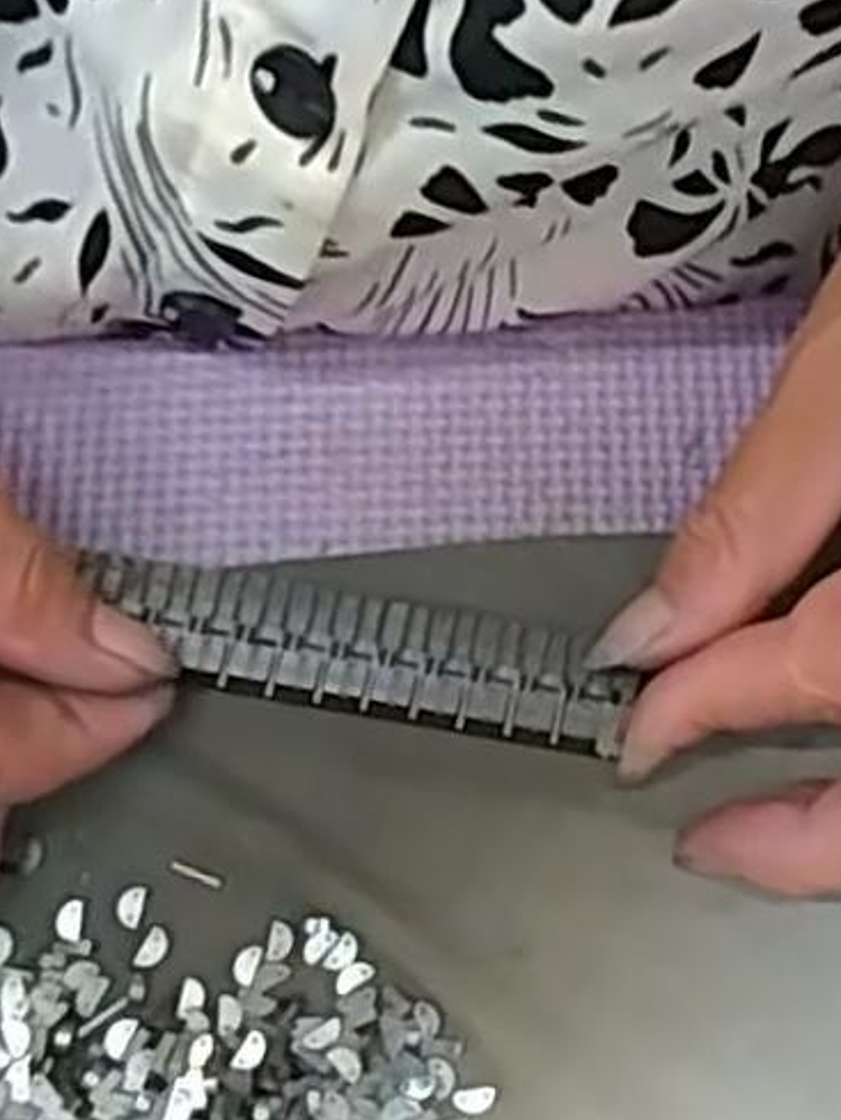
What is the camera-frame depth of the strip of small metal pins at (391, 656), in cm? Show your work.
Edge pixels: (86, 580), (637, 685)
Physical span across the line of sight ≈ 9.3 cm
Span in pixels = √((637 - 86)² + (685 - 580)²) = 561 px
Focal length ≈ 1550 px
Distance = focal length × physical span / span in pixels = 1550 × 9.3 / 561 = 25.7 cm
